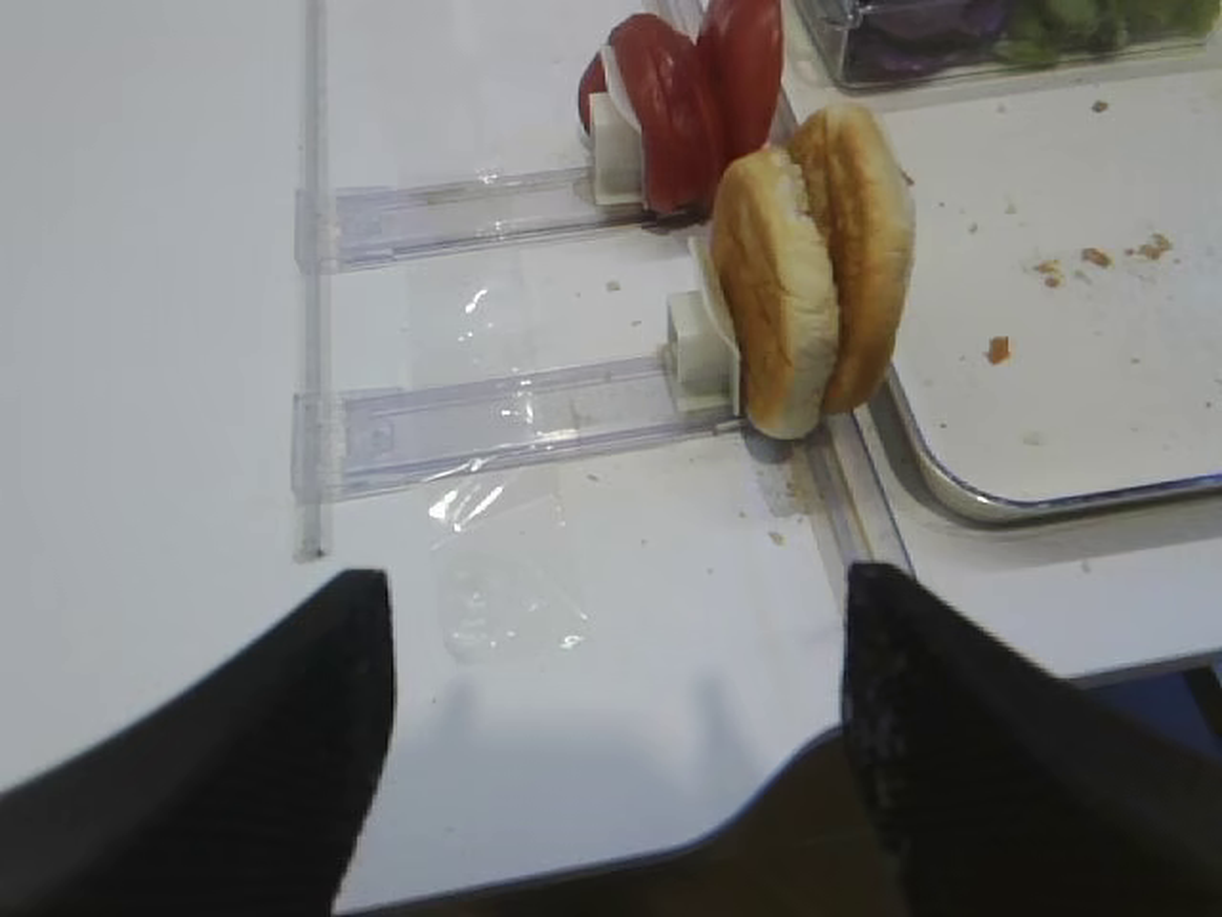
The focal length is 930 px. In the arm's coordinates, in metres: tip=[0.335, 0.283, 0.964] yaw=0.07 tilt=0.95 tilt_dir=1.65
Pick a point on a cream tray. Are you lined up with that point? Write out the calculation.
Cream tray: pixel (993, 501)
Going straight down, the gripper lands at: (624, 840)
Gap right in the image ~ 0.115 m
Gap up in the image ~ 0.092 m
Image right, in the arm's axes = (cos(yaw), sin(yaw)) = (cos(0.07), sin(0.07)) = (0.998, 0.070)
Image up, in the arm's axes = (-sin(yaw), cos(yaw)) = (-0.070, 0.998)
Move = gap right * image right + gap up * image up = 0.115 * (0.998, 0.070) + 0.092 * (-0.070, 0.998) = (0.108, 0.100) m
Goal = tip + move = (0.335, 0.283) + (0.108, 0.100) = (0.443, 0.383) m
Distance to move = sqrt(0.108**2 + 0.100**2) = 0.147 m
Lined up (within 0.02 m)? 0.147 >= 0.02, so no
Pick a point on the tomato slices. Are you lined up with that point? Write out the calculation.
Tomato slices: pixel (688, 86)
Going straight down, the gripper lands at: (624, 840)
Gap right in the image ~ 0.027 m
Gap up in the image ~ 0.241 m
Image right, in the arm's axes = (cos(yaw), sin(yaw)) = (cos(0.07), sin(0.07)) = (0.998, 0.070)
Image up, in the arm's axes = (-sin(yaw), cos(yaw)) = (-0.070, 0.998)
Move = gap right * image right + gap up * image up = 0.027 * (0.998, 0.070) + 0.241 * (-0.070, 0.998) = (0.010, 0.242) m
Goal = tip + move = (0.335, 0.283) + (0.010, 0.242) = (0.345, 0.525) m
Distance to move = sqrt(0.010**2 + 0.242**2) = 0.242 m
Lined up (within 0.02 m)? 0.242 >= 0.02, so no
